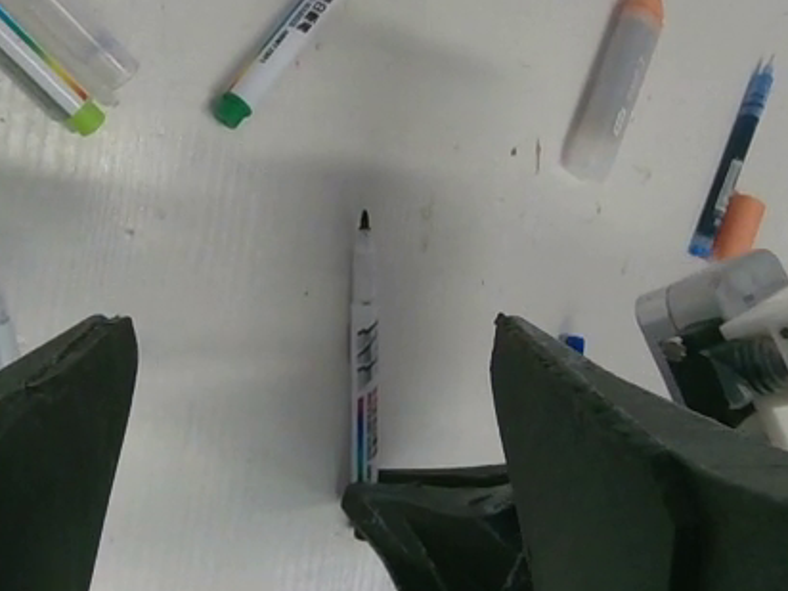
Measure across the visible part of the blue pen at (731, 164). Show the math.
Physical size: about 11.9 cm
Edge pixels: (698, 255), (769, 62)
Size in the image = sqrt((769 - 698)^2 + (255 - 62)^2) = 206 px
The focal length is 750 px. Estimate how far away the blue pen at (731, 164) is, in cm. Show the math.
Depth = focal length * physical size / size in the image = 750 * 11.9 / 206 = 43.3 cm
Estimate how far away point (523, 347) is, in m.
0.125
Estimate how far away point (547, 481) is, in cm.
11.1
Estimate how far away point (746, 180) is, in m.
0.443
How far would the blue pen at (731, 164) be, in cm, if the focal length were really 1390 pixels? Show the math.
Depth = focal length * physical size / size in the image = 1390 * 11.9 / 206 = 80.3 cm
